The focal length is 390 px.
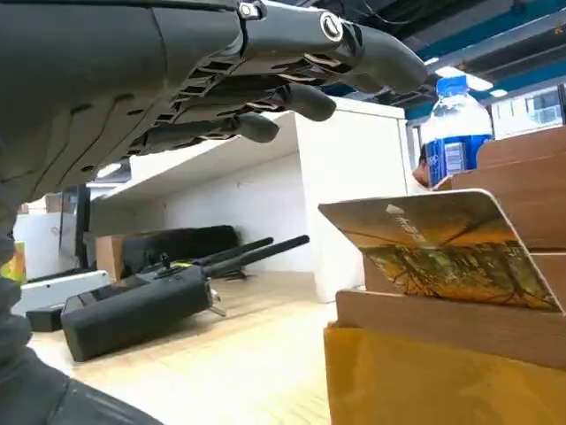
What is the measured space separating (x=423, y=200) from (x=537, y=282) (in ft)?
0.118

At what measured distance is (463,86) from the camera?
0.357 meters

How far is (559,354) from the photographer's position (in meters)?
0.092

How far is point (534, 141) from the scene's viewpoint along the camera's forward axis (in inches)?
8.14

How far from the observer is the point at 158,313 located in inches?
14.02

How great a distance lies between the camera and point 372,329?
0.141 m

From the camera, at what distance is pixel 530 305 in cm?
9.8

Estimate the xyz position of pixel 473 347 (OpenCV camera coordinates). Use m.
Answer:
(0.056, 0.040, 0.110)

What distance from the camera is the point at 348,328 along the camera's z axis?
15.0 centimetres

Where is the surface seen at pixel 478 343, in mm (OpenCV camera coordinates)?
(57, 38, 109)

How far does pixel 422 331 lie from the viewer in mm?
124

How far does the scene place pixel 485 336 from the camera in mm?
107

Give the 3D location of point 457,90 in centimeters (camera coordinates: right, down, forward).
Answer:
(16.6, -11.5, 35.6)
